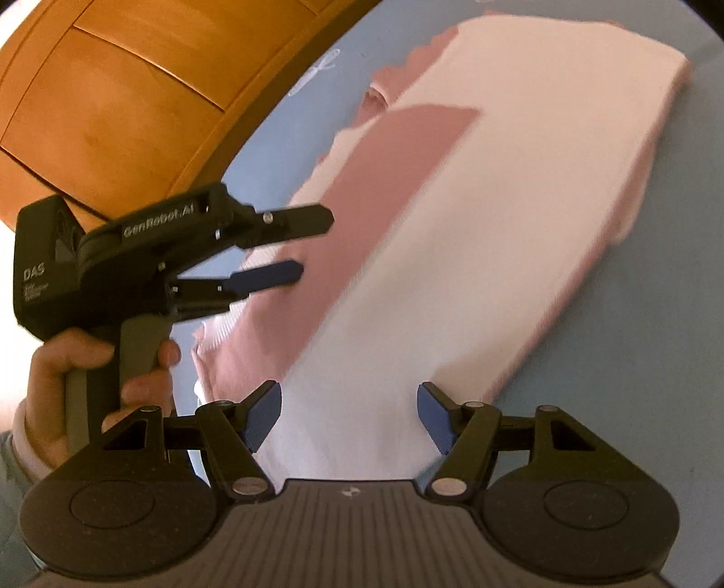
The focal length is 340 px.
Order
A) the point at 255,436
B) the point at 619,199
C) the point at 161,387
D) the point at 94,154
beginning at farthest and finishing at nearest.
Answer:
the point at 94,154 > the point at 161,387 > the point at 619,199 > the point at 255,436

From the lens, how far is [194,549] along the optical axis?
39mm

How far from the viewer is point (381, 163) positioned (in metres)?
0.254

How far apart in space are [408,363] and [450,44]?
325 mm

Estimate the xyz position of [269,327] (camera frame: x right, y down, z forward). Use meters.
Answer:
(-0.070, 0.013, 0.272)

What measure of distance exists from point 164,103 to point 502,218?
550 millimetres

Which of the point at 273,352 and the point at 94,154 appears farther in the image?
the point at 94,154

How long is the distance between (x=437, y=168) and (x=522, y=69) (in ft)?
0.398

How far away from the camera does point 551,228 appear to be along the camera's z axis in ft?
0.505

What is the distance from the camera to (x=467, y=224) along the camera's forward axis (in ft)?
0.619

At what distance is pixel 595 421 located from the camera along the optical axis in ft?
0.390

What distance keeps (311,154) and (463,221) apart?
0.852 ft

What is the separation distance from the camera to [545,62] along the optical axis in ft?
0.581

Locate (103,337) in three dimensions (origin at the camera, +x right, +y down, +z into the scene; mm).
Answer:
(-139, 15, 149)

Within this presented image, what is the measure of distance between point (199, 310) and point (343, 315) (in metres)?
0.103

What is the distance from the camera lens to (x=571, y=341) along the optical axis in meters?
0.140

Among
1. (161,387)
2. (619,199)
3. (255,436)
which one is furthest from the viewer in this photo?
(161,387)

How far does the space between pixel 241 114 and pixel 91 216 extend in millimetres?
320

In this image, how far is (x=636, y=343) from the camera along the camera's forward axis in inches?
4.57

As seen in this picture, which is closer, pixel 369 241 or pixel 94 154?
pixel 369 241

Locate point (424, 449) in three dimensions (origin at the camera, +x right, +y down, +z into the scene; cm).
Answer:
(3.6, 7.1, 16.1)

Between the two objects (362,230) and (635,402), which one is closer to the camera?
(635,402)

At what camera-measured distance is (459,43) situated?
25.0 centimetres
